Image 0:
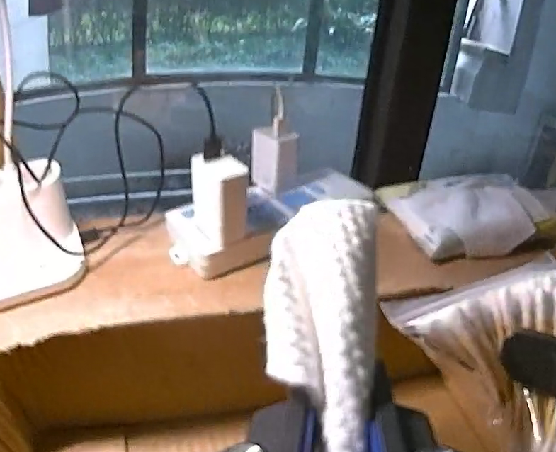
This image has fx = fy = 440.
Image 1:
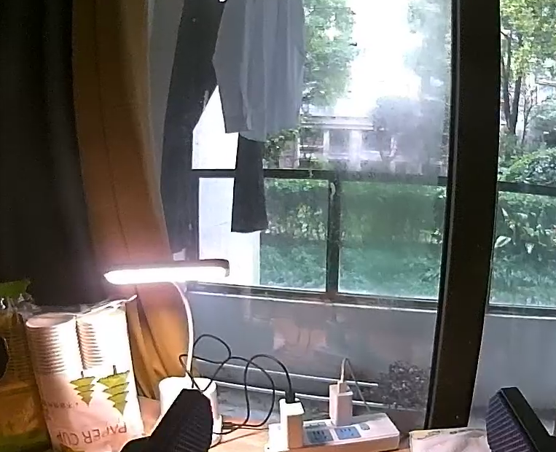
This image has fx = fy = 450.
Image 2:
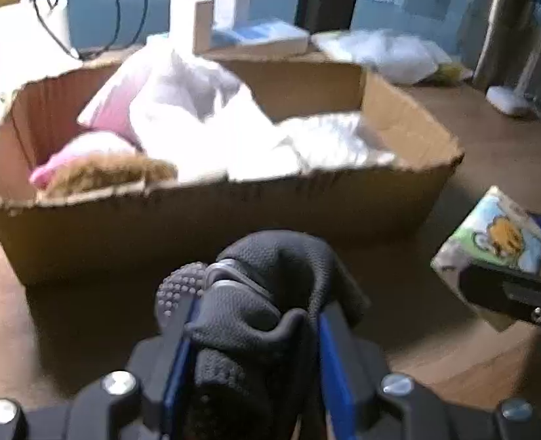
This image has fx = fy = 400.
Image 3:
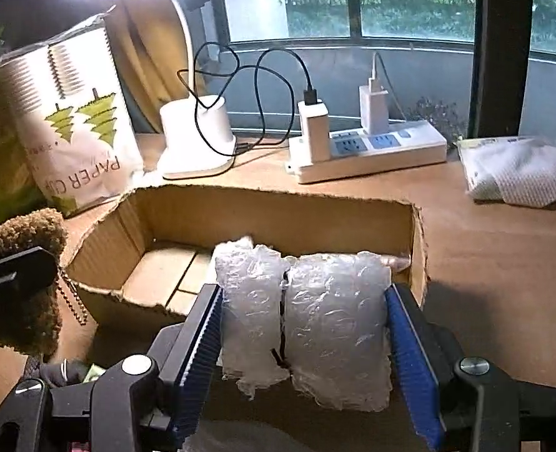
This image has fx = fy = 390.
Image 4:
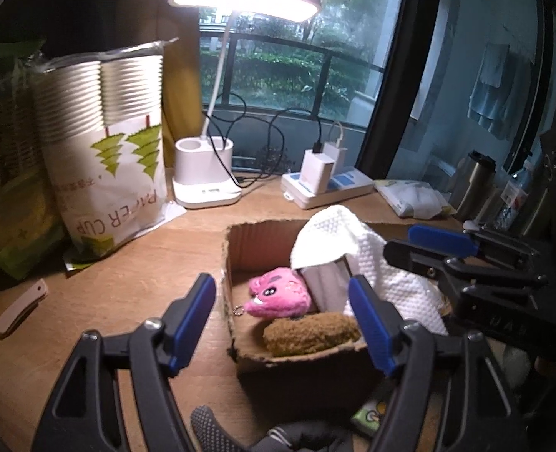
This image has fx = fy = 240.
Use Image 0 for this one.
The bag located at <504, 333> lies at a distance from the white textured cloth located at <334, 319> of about 3 inches.
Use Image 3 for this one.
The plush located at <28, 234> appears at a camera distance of 6 inches.
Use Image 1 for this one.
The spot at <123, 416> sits 22 inches from the camera.
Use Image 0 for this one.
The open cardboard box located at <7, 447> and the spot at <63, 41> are 15 inches apart.
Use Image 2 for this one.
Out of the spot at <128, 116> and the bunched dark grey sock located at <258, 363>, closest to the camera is the bunched dark grey sock located at <258, 363>.
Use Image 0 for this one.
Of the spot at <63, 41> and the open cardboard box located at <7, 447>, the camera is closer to the open cardboard box located at <7, 447>.
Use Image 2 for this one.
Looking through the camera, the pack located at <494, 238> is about 6 inches away.
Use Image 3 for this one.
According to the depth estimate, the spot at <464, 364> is 3 inches from the camera.
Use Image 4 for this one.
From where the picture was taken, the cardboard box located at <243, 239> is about 9 inches away.
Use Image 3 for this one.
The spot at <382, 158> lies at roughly 17 inches from the camera.
